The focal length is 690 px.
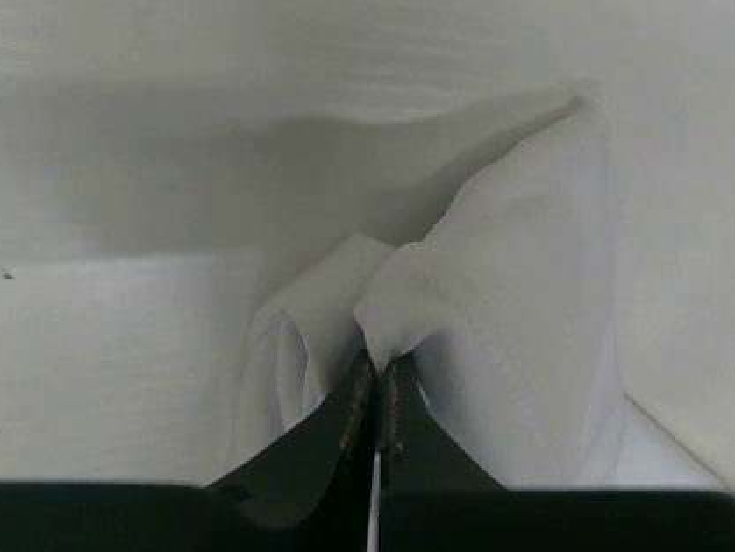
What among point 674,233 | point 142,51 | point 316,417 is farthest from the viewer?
point 674,233

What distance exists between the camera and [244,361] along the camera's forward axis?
17.4 centimetres

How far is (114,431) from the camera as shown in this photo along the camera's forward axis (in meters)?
0.175

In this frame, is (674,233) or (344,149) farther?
(674,233)

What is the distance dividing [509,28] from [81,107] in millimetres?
93

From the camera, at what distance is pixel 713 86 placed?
0.597ft

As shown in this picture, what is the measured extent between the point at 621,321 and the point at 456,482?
0.518ft

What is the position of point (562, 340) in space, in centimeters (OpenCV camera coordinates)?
(5.6, 1.8, 19.3)

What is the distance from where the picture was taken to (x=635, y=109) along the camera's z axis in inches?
6.98

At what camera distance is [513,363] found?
179 mm

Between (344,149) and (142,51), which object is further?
(344,149)

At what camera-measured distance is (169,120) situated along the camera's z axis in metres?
0.141

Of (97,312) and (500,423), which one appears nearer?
(97,312)

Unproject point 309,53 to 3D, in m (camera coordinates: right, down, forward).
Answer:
(-0.012, -0.046, 0.143)

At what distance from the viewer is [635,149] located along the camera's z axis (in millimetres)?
184

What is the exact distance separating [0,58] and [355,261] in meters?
0.081

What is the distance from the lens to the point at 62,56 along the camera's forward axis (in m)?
0.129

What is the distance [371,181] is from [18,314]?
0.272ft

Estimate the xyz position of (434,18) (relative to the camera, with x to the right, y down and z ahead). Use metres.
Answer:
(0.014, -0.056, 0.148)

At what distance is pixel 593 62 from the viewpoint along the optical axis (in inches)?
6.54

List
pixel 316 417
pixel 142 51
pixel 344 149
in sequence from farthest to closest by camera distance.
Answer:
pixel 344 149 → pixel 142 51 → pixel 316 417

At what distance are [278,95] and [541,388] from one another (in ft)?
0.354

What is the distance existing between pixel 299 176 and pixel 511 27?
5.9 cm
